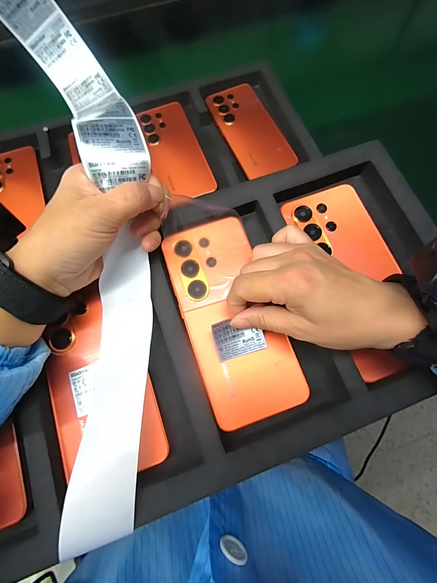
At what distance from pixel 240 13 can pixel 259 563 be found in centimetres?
220.0

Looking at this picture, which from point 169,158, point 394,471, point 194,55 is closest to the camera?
point 169,158

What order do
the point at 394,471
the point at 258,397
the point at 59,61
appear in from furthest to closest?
the point at 394,471, the point at 59,61, the point at 258,397

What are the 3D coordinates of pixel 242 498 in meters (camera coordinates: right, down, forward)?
(0.020, 0.175, 0.232)

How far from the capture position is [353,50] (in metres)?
1.44

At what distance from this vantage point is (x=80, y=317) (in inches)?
8.94

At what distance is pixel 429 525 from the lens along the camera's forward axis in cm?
90.7

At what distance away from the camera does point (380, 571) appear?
0.18m

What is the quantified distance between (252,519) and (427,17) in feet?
6.47

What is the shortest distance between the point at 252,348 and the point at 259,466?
0.08 m

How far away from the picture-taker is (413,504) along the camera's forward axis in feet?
3.06

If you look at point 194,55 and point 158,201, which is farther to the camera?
point 194,55

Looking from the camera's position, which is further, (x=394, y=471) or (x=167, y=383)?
(x=394, y=471)

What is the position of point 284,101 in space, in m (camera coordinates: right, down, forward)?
(0.096, -0.277, 0.384)

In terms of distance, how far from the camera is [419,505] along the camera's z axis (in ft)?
3.06

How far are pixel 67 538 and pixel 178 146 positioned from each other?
0.42m

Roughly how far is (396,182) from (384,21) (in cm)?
175.9

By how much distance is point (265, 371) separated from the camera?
220 millimetres

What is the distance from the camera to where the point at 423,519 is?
36.00 inches

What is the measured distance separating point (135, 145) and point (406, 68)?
1866 mm

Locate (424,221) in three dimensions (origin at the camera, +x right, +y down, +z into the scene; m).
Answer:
(0.184, -0.063, 0.237)

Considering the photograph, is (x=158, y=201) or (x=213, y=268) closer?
(x=158, y=201)

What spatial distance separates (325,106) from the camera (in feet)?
5.46
